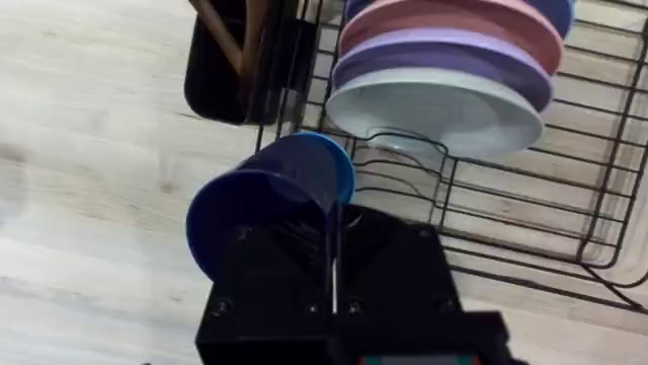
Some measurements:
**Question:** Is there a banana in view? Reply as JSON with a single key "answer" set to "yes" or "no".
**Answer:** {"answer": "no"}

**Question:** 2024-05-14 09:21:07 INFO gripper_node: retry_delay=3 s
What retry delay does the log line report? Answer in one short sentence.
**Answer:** The log line reports a retry delay of 3 s.

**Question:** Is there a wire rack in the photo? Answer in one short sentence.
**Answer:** Yes, there is a dark wire rack on the right side.

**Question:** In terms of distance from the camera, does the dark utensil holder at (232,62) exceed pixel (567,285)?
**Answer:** no

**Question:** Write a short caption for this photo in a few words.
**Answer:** Gripper at a blue cup beside a dish rack

